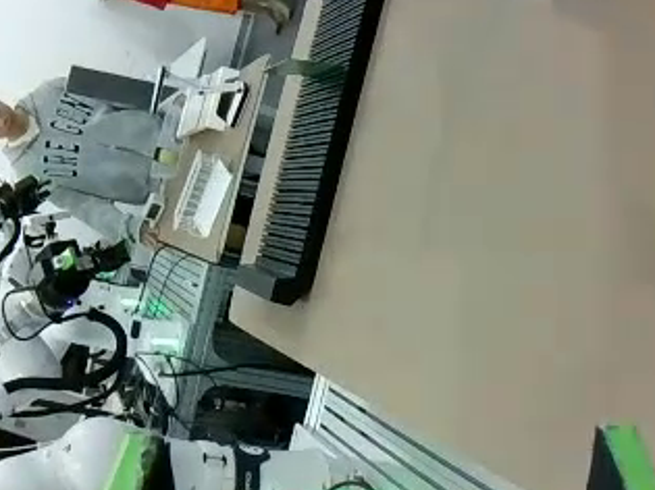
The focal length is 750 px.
Range to the spot at (102,229)?
A) 125.3 inches
B) 58.6 inches
=> A) 125.3 inches
What's nearer the camera in this picture, the spot at (483,79) or the rack @ (312,115)?
A) the rack @ (312,115)
B) the spot at (483,79)
=> B) the spot at (483,79)
Of the spot at (152,287) and the spot at (127,212), is the latter farther from the camera?
A) Yes
B) No
=> A) Yes
hey which is further back, the spot at (485,351) or the spot at (643,354)
A) the spot at (643,354)
B) the spot at (485,351)
=> B) the spot at (485,351)
Give the depth of the spot at (518,44) relative to the camera.
A) 44.1 inches
B) 79.5 inches
C) 24.5 inches
=> C) 24.5 inches
